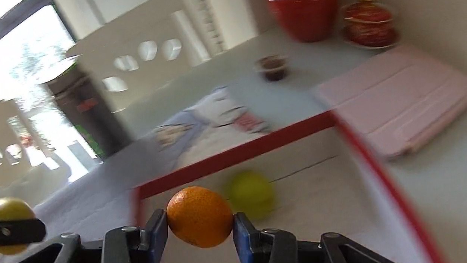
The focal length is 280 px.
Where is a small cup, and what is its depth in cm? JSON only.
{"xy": [271, 67], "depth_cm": 46.6}
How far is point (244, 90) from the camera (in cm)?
48.4
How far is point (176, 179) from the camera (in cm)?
27.8
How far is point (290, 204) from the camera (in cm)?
27.2
